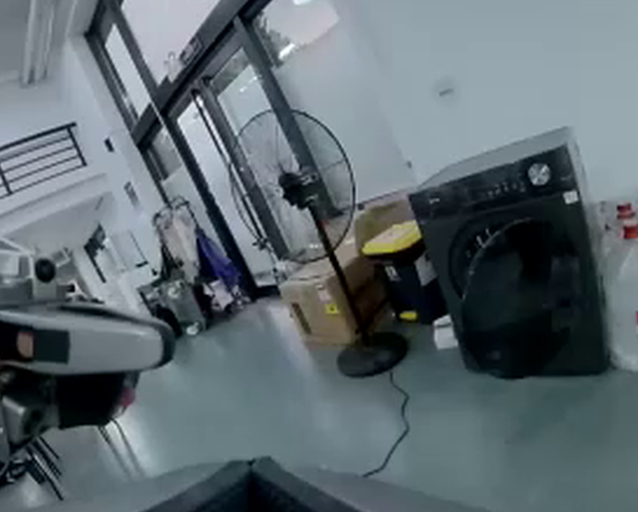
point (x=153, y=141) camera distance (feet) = 13.4
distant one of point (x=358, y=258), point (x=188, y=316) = point (x=188, y=316)
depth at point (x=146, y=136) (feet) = 13.2
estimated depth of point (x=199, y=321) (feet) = 12.5
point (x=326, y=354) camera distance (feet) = 7.3
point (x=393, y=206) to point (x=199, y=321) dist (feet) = 8.3
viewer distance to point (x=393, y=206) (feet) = 8.4
